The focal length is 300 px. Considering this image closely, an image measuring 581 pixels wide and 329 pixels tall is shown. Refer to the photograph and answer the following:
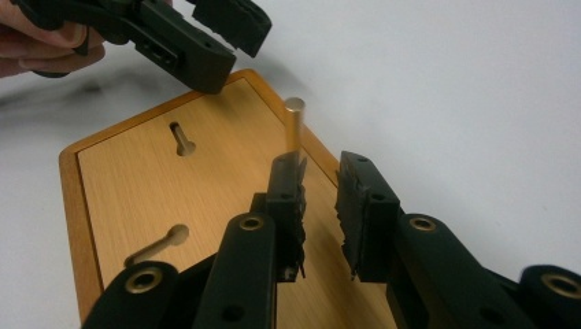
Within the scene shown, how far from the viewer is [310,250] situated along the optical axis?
0.13 m

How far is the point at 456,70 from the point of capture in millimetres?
203

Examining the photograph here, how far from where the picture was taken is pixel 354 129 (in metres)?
0.18

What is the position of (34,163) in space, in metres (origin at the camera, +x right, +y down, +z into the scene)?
(-0.161, 0.000, 0.187)

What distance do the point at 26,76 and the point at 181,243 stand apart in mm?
234

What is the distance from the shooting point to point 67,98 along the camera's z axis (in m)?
0.22

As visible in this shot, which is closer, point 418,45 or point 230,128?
point 230,128

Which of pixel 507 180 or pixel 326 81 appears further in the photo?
pixel 326 81

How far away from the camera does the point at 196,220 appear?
13.5 centimetres

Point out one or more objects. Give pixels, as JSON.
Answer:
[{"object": "upright brass-coloured peg", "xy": [293, 126]}]

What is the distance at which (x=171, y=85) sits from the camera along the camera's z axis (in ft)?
0.72

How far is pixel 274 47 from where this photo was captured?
0.24 metres

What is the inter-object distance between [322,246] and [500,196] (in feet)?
0.31

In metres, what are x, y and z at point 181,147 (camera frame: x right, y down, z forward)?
(-0.058, -0.009, 0.161)

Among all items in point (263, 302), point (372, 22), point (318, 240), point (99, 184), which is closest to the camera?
point (263, 302)

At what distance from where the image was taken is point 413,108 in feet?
0.61

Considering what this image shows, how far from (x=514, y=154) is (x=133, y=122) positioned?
21.5cm

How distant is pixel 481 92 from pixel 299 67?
12.2 cm
